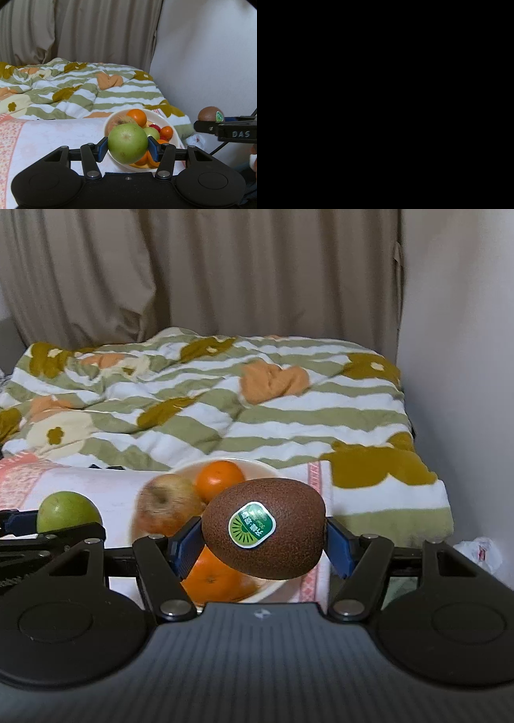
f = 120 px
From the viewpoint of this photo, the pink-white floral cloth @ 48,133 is 264 millimetres away.
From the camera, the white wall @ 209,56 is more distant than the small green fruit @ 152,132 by 308 millimetres.
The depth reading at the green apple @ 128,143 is 122 millimetres.
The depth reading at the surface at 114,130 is 134 millimetres.
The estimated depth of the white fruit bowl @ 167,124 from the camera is 338 millimetres.
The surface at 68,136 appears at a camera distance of 274 millimetres.
